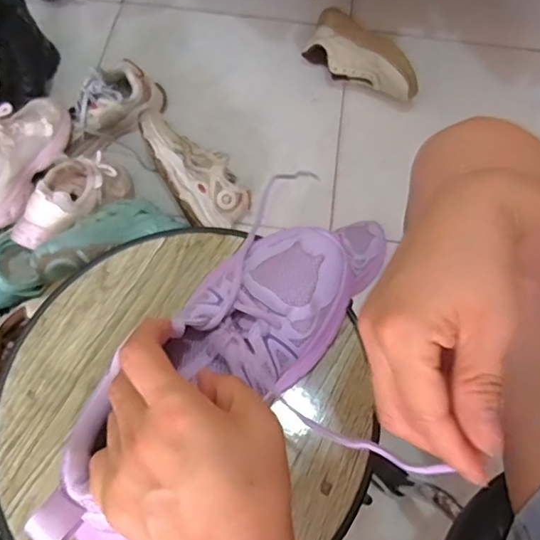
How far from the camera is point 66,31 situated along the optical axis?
109.3 centimetres

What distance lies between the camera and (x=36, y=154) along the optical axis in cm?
83.2

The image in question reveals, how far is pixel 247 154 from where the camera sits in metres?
1.00

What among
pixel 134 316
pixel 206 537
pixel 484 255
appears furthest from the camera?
pixel 134 316

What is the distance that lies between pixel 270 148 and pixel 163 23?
32.8cm

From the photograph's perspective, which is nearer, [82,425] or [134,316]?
[82,425]

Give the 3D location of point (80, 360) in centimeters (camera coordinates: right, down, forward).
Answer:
(-14.2, 6.7, 42.2)

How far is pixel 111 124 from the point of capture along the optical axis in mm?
915

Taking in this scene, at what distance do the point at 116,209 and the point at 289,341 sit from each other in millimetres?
510

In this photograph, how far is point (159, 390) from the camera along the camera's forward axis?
0.27 meters

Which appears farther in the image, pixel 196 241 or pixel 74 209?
pixel 74 209

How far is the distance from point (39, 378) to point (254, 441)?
220 mm

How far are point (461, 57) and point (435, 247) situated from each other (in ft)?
2.95

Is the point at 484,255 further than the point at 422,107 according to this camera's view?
No

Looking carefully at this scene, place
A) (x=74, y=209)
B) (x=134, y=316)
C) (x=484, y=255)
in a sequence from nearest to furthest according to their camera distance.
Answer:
(x=484, y=255)
(x=134, y=316)
(x=74, y=209)

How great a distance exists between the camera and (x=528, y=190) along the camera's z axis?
0.26m

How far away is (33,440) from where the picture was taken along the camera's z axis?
0.40 meters

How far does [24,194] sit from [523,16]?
3.236 ft

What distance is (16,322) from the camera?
0.68 m

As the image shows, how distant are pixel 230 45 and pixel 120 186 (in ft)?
1.22

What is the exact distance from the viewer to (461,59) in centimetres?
97.7

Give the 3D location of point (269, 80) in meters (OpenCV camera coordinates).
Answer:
(-0.001, -0.365, 0.987)

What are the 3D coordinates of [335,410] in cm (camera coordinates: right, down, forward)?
(5.0, 10.5, 40.8)
